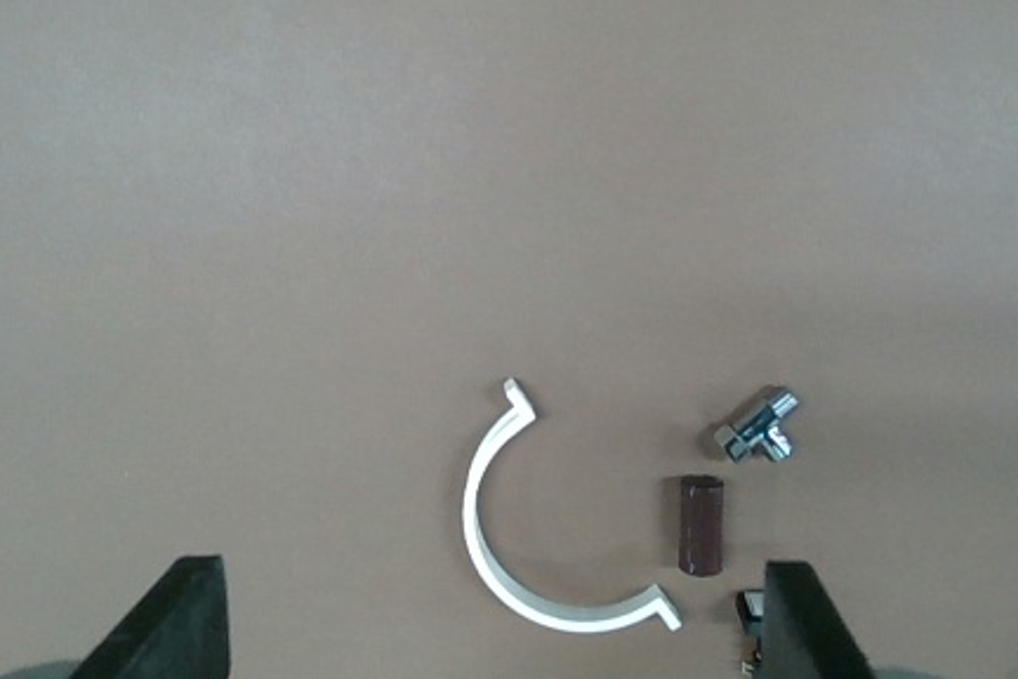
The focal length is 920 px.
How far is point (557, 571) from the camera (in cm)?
62.4
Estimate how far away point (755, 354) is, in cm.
61.7
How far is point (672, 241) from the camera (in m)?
0.610
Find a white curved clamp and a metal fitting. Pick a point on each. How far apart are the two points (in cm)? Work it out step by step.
White curved clamp: pixel (651, 604), depth: about 61.3 cm
Metal fitting: pixel (757, 432), depth: about 60.5 cm
Difference across the image: about 13.6 cm
Depth difference = 61.3 - 60.5 = 0.8 cm
Total distance = sqrt(difference across the image^2 + depth difference^2) = sqrt(13.6^2 + 0.8^2) = 13.6 cm
